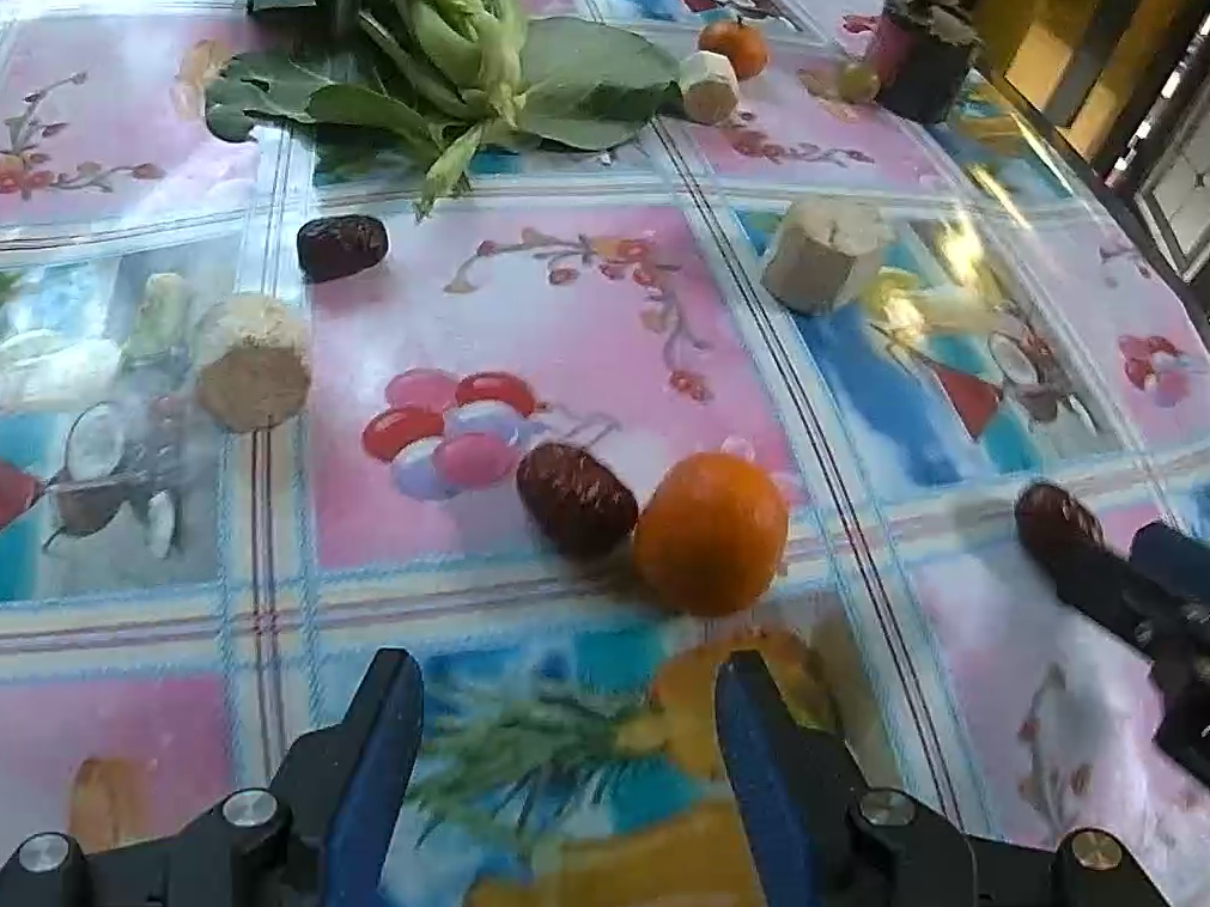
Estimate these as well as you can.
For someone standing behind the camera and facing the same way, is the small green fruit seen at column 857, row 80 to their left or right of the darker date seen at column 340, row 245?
right
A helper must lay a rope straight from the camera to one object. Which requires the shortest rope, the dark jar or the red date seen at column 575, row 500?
the red date
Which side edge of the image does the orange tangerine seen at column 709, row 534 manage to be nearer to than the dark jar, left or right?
left
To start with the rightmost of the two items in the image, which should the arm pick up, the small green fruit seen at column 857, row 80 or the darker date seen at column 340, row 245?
the small green fruit
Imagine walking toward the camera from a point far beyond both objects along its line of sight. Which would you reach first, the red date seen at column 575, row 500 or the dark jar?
the dark jar
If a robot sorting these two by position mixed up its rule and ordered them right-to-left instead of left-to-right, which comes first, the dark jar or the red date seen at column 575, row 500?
the dark jar
